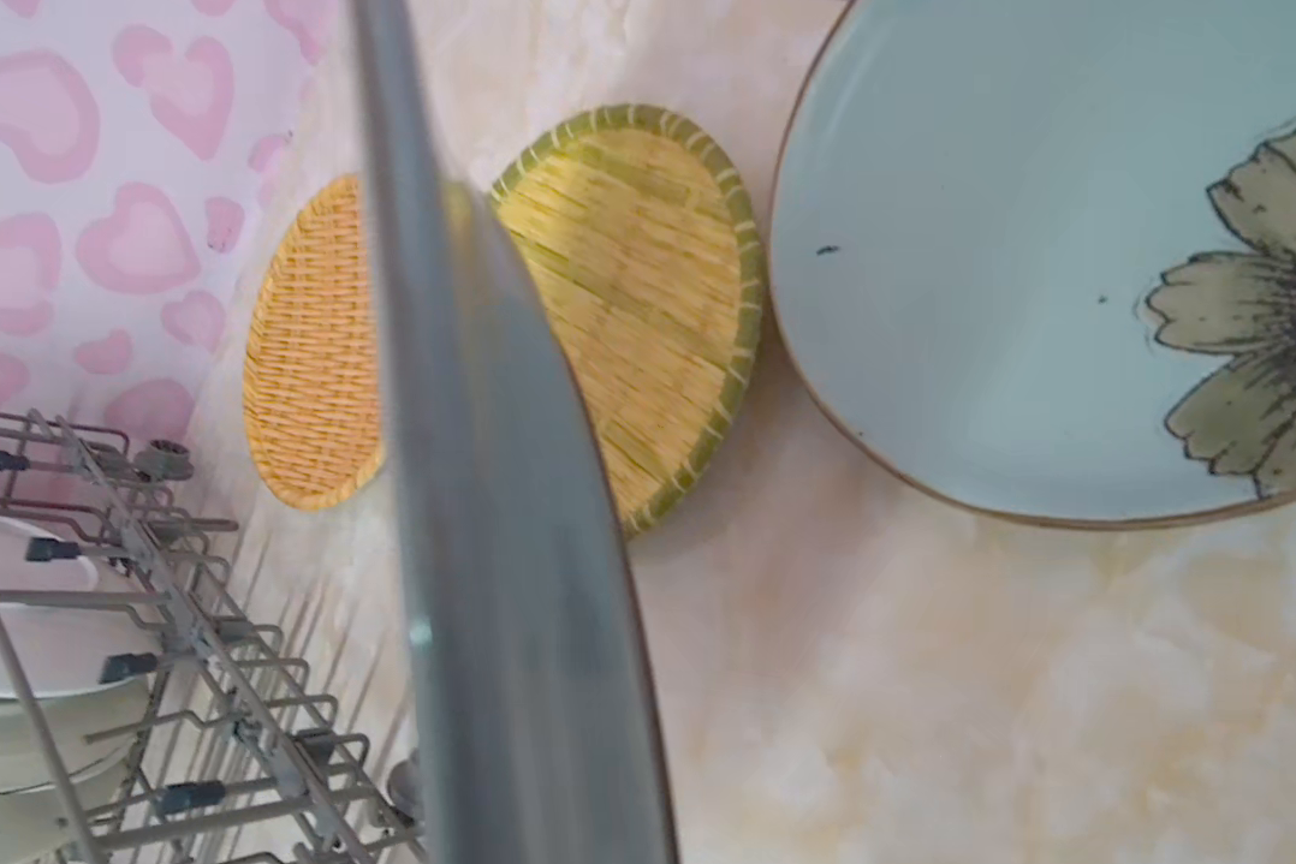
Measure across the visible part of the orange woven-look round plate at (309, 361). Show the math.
Real span ≈ 17.3 cm
Edges: (299, 213), (317, 508)
Apparent span = √((317 - 299)² + (508 - 213)²) = 296 px
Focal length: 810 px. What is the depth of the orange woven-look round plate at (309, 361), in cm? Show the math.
Depth = focal length × real span / apparent span = 810 × 17.3 / 296 = 47.3 cm
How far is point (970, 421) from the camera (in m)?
0.24
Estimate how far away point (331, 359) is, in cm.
46.9
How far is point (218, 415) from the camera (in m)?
0.57
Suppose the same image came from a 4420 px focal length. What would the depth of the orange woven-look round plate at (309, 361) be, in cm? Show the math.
Depth = focal length × real span / apparent span = 4420 × 17.3 / 296 = 258.3 cm
